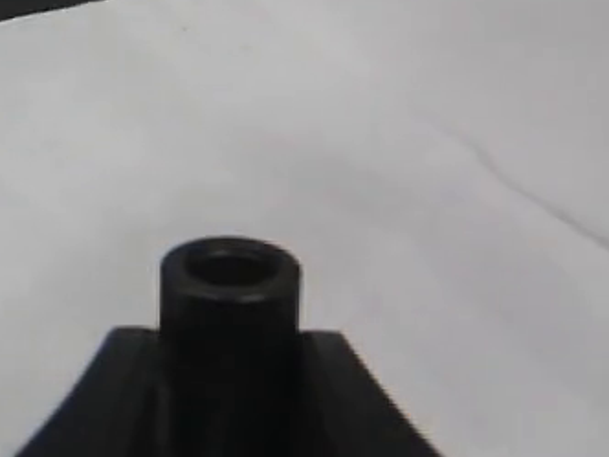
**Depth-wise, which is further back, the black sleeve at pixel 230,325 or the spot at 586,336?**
The spot at 586,336.

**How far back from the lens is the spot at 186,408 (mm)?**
Around 110 millimetres.

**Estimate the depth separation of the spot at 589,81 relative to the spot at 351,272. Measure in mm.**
Around 133 millimetres.

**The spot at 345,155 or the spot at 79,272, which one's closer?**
The spot at 79,272.

